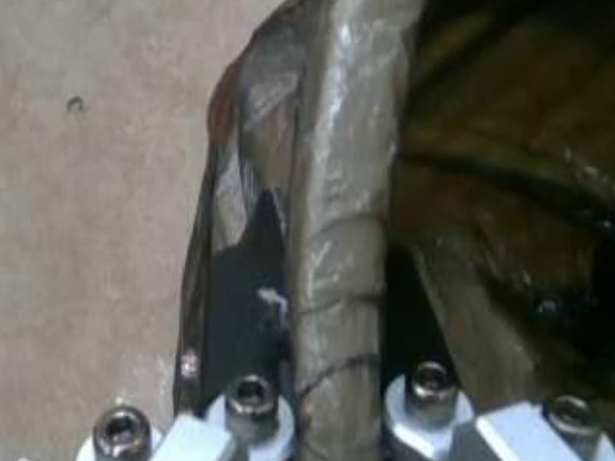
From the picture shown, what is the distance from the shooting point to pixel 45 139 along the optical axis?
562 millimetres

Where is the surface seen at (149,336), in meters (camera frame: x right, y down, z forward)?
(-0.124, 0.062, 0.479)

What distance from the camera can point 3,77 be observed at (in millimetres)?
596

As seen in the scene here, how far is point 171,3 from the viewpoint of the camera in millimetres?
668

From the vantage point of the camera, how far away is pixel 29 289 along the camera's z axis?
48.5 centimetres

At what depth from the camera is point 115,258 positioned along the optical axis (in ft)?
1.669

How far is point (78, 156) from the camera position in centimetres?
55.6

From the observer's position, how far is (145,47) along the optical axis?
631mm

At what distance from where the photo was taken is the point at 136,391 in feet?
1.500

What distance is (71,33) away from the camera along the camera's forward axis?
0.633 m
